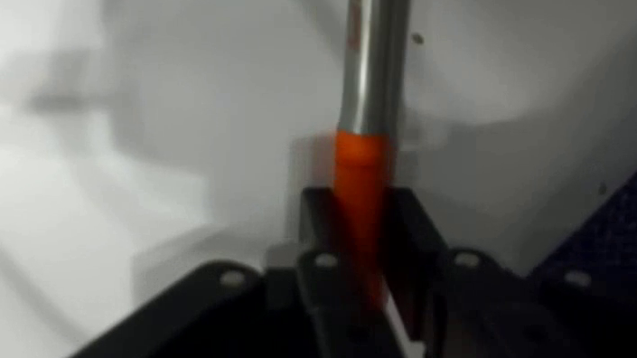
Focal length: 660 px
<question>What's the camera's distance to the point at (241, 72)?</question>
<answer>15.6 cm</answer>
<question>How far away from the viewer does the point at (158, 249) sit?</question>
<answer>16.8 cm</answer>
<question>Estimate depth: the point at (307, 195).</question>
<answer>16.3 cm</answer>
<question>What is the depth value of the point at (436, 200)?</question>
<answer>17.4 cm</answer>
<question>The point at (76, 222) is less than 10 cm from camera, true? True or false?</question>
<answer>False</answer>
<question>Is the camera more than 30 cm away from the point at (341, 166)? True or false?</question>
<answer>False</answer>
